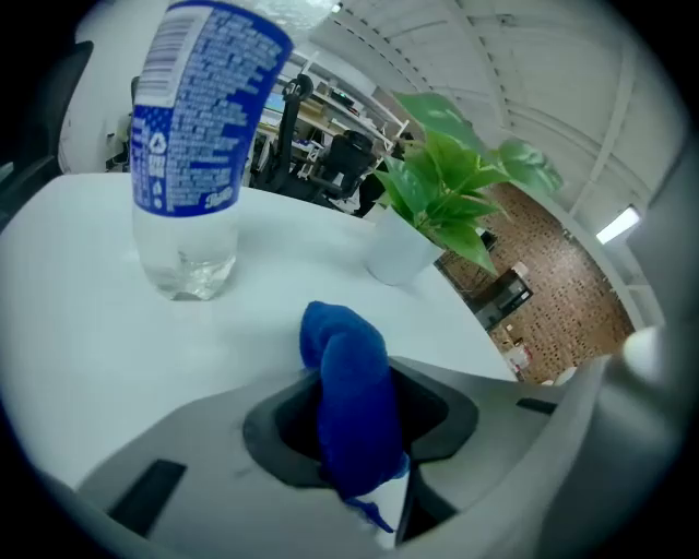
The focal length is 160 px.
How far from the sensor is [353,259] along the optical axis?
0.740 feet

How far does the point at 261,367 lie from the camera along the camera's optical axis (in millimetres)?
85

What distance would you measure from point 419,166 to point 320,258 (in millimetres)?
166

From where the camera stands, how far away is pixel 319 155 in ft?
6.297

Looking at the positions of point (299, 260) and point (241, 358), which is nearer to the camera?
point (241, 358)

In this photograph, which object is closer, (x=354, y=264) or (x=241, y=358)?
(x=241, y=358)

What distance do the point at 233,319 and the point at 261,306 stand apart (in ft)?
0.074

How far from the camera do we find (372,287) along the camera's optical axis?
20.4cm

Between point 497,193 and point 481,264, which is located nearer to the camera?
point 481,264

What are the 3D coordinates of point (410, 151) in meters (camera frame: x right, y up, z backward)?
(0.072, 0.156, -0.170)

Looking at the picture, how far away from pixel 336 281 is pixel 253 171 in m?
1.517

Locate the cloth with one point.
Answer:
(339, 339)

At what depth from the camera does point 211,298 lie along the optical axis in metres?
0.093

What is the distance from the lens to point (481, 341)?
0.928 feet

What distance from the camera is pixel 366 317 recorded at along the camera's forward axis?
0.162 metres

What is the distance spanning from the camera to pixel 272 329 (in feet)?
0.346

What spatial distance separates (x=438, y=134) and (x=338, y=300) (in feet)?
0.732

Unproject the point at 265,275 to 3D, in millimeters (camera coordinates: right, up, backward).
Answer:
(-73, 1, -132)
